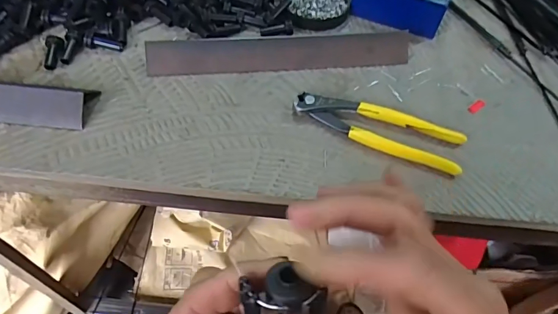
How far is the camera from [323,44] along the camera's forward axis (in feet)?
1.454

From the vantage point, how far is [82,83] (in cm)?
41.4

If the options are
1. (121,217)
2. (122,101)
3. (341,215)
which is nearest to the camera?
(341,215)

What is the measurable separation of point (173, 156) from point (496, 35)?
416 millimetres

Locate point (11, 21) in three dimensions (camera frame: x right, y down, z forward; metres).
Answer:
(-0.290, -0.147, 0.440)

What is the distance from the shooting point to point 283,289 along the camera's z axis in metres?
0.152

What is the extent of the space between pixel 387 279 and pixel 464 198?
249 millimetres

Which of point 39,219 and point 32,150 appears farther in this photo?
point 39,219

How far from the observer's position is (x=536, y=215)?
354 millimetres

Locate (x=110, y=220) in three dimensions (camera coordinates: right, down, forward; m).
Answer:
(-0.351, 0.133, 0.846)

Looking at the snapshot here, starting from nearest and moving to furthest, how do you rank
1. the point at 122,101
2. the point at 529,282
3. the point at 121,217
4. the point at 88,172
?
the point at 88,172
the point at 122,101
the point at 121,217
the point at 529,282

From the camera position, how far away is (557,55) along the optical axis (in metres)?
0.477

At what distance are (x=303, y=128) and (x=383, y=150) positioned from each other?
7.8 centimetres

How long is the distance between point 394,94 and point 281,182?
16.8 centimetres

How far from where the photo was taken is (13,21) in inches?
17.34

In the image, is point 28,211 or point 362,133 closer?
point 362,133

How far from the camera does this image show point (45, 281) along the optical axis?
0.799 metres

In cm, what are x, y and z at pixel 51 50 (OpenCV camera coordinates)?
(-23.9, -11.2, 42.6)

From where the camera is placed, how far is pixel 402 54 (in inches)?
17.96

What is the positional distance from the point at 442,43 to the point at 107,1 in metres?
0.396

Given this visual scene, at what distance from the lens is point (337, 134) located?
0.393m

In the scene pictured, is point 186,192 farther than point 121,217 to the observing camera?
No

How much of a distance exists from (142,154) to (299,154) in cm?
14.3
